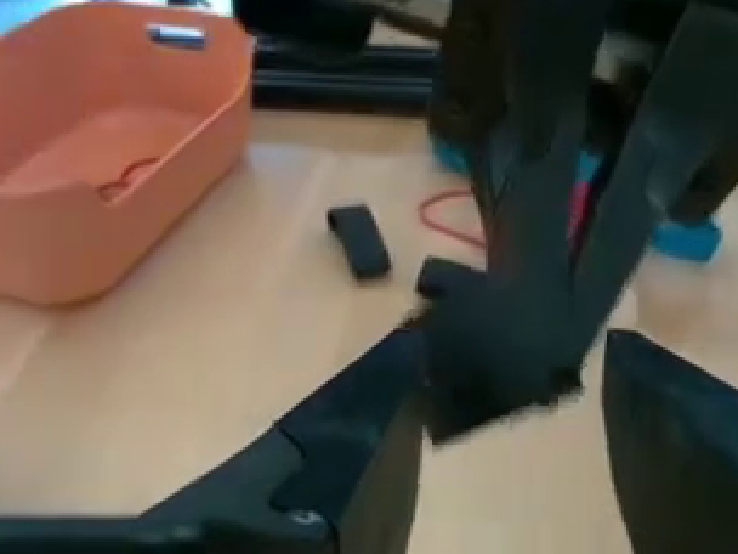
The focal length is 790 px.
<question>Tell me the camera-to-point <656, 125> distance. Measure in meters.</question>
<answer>0.140</answer>
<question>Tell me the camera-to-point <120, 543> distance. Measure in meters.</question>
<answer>0.036</answer>
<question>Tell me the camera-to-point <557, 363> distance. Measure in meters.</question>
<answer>0.116</answer>
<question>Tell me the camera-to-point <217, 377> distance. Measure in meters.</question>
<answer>0.357</answer>
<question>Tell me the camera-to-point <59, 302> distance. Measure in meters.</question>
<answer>0.396</answer>
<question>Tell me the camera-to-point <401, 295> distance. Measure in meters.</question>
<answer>0.389</answer>
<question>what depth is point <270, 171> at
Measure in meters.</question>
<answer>0.481</answer>
